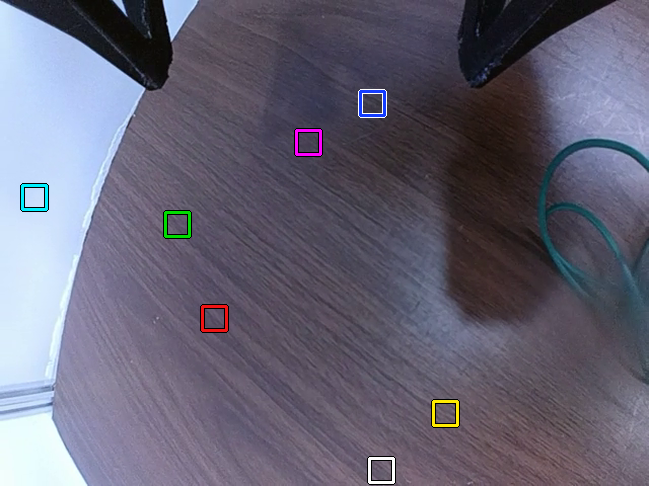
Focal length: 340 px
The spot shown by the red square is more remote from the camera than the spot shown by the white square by 4.2 cm.
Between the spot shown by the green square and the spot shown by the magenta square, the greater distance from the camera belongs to the spot shown by the green square.
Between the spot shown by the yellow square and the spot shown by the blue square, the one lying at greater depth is the spot shown by the blue square.
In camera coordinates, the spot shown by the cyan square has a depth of 22.3 cm.
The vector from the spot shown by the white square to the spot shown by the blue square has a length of 14.0 cm.
